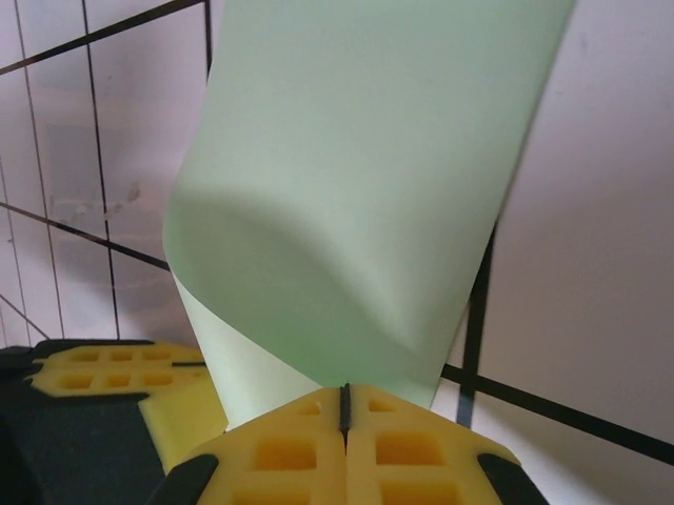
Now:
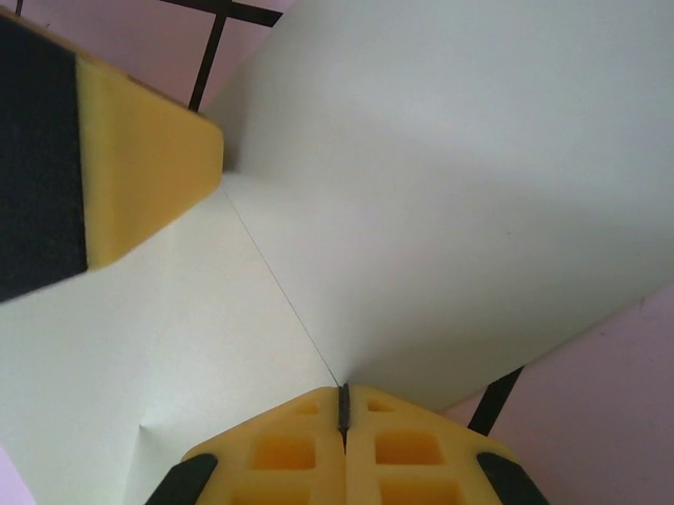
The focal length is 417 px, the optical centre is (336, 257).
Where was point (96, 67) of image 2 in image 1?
moved
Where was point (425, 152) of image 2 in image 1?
[384, 20]
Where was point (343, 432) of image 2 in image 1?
on the gripper
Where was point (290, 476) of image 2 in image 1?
on the gripper
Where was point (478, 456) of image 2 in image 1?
on the gripper
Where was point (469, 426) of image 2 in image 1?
on the gripper
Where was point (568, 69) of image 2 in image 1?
out of view
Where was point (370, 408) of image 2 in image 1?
on the gripper
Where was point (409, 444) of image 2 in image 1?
on the gripper
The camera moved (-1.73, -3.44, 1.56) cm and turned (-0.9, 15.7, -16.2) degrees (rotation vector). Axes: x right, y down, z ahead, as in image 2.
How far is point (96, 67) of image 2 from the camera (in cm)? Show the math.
In image 1: it moved, so can't triangulate
Depth by eye ≈ 6.2 cm
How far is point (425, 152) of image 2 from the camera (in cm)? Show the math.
In image 1: (384, 20)
Lens distortion: small
Corrected for the turn = (384, 20) rotated by (0.9, -15.7, 16.2) degrees = (336, 22)
Parallax in y = 22 − 152 = -130 px
Pixels from centre = 22 − 257 = -235 px
Depth = (focal length × move down − pixels from centre × move ahead) ÷ parallax = (417 × (-3.44) − (-235) × 1.56) ÷ (-130) = (-1434.48 − (-366.6)) ÷ (-130) = -1067.88 ÷ (-130) = 8.2 cm
